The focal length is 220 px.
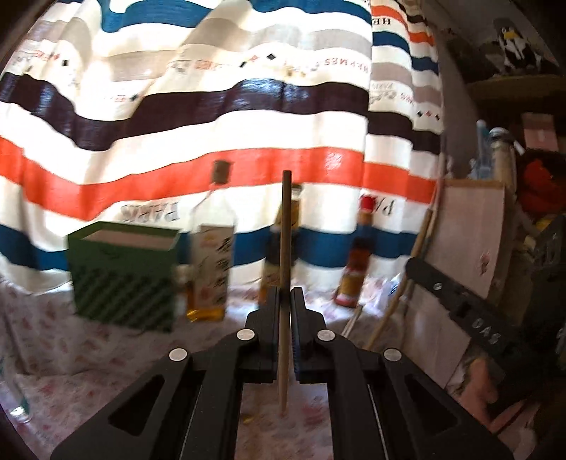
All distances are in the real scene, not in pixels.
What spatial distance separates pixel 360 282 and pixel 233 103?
43.1 centimetres

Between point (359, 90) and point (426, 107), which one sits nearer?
point (359, 90)

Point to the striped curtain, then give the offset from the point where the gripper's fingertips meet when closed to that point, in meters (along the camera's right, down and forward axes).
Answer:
[177, 116], offset (-0.165, -0.225, 0.147)

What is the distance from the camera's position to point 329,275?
369 mm

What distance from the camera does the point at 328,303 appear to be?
1.546 ft

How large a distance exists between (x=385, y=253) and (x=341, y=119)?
0.970 ft

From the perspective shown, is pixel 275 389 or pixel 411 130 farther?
pixel 411 130

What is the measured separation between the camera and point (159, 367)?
2.11 inches

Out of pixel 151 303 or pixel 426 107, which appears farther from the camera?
pixel 426 107

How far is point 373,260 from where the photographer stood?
17.92 inches

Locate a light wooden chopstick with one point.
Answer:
(284, 248)

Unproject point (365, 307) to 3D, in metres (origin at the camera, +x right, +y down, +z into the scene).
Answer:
(0.199, 0.167, 0.469)

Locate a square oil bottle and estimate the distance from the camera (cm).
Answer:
[210,255], 30.4 cm

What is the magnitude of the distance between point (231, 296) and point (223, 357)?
0.379 m

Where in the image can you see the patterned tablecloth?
(106, 354)

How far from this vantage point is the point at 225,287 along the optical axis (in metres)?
0.331

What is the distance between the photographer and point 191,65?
236 millimetres

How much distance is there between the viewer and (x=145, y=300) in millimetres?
247

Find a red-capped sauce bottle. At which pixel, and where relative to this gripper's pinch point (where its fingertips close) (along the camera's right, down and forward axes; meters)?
(357, 262), offset (0.164, 0.020, 0.315)

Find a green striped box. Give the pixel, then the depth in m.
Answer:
[123, 272], 0.229 m

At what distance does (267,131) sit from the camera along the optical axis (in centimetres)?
33.0

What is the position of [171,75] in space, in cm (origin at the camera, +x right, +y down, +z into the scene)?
(-16.3, -23.8, 22.5)

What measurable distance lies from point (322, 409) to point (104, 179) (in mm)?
534
